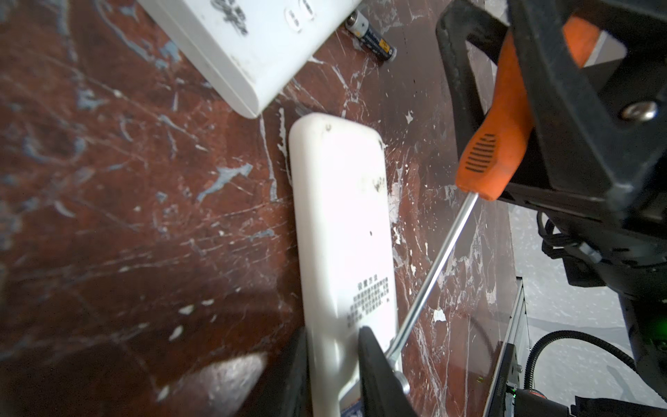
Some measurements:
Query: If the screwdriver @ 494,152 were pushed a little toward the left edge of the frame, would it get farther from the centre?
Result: No.
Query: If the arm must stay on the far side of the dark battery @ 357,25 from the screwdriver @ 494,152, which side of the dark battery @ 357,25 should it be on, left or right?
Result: Left.
